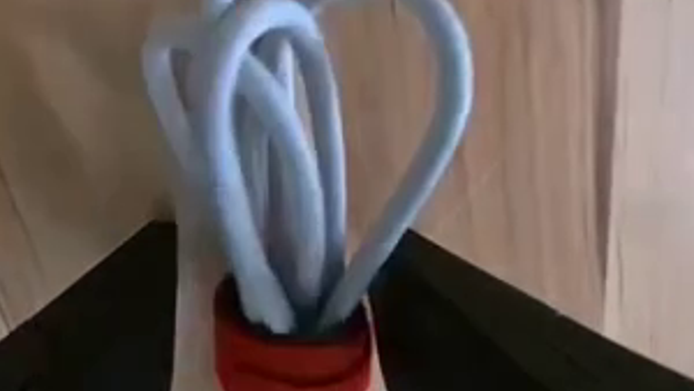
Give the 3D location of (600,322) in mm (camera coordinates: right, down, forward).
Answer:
(42, 21, 142)

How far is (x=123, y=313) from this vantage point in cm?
7.3

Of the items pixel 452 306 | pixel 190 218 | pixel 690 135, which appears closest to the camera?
pixel 452 306

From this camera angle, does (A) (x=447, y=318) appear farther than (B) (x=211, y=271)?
No

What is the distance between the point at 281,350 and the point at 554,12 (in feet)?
0.194

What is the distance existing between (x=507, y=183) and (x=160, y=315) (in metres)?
0.059

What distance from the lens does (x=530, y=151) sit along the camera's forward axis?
0.391 ft

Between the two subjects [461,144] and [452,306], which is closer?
[452,306]

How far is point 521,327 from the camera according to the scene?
0.256 ft

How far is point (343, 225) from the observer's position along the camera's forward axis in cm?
9.7

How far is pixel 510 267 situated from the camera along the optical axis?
0.129 m

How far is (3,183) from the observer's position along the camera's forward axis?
0.096 metres

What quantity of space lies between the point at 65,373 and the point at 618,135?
9.2cm

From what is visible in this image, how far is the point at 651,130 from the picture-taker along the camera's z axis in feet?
0.405

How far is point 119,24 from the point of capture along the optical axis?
90mm

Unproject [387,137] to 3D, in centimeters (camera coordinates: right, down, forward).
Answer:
(0.5, -0.8, 10.8)

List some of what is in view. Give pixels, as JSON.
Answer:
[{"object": "red band", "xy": [292, 366]}]
